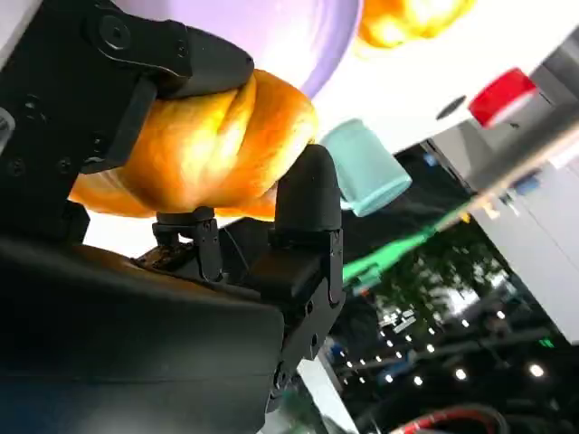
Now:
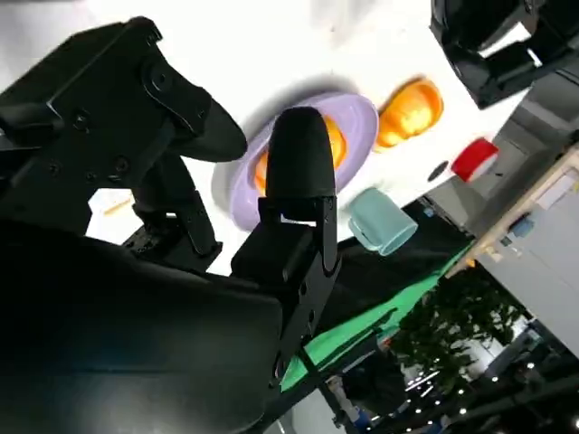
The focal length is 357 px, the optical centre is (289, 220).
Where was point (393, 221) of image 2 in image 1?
[379, 171]
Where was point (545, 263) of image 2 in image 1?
[542, 225]
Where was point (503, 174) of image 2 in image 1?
[519, 125]
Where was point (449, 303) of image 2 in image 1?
[434, 253]
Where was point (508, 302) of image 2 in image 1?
[493, 257]
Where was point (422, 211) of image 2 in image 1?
[422, 158]
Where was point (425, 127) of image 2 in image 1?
[447, 21]
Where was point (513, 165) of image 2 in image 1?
[533, 114]
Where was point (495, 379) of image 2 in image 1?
[465, 324]
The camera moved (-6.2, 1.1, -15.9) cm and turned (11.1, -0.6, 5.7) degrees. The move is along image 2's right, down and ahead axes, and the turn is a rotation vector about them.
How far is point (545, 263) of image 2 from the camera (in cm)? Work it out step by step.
Same point in image 1: (542, 225)
Lens distortion: small
With the camera's turn undone = (542, 225) rotated by (-11.1, 0.6, -5.7) degrees = (554, 269)
Shift in x = 554 − 545 = 9 px, too small to triangulate
Estimated depth ≈ 222.6 cm
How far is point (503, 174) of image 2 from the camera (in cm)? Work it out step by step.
Same point in image 1: (519, 125)
Lens distortion: small
With the camera's turn undone = (519, 125) rotated by (-11.1, 0.6, -5.7) degrees = (509, 174)
Shift in x = 509 − 503 = 6 px, too small to triangulate
Estimated depth ≈ 207.9 cm
